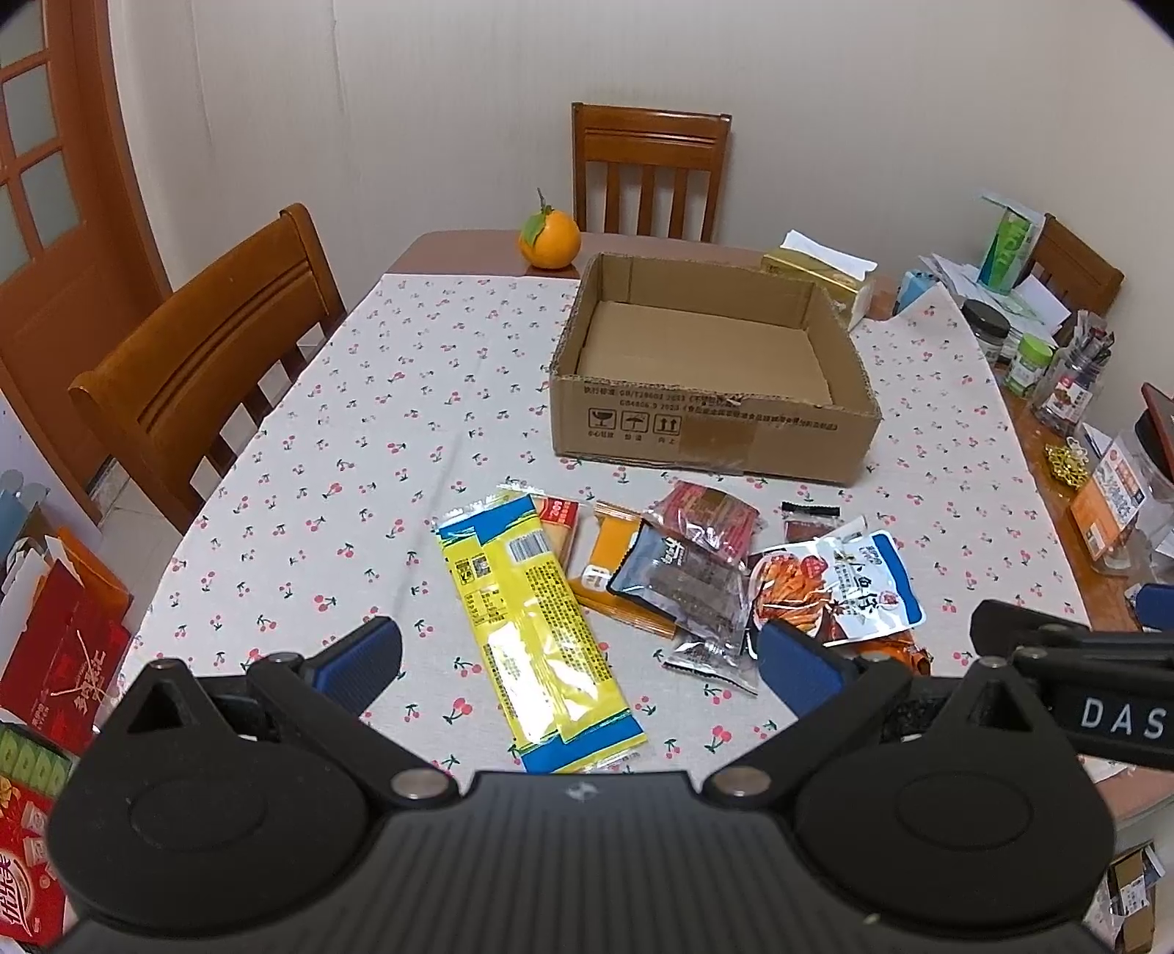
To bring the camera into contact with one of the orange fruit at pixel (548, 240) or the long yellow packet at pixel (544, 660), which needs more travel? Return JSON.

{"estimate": "the orange fruit"}

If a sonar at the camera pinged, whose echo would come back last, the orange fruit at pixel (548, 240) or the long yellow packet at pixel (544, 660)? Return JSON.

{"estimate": "the orange fruit"}

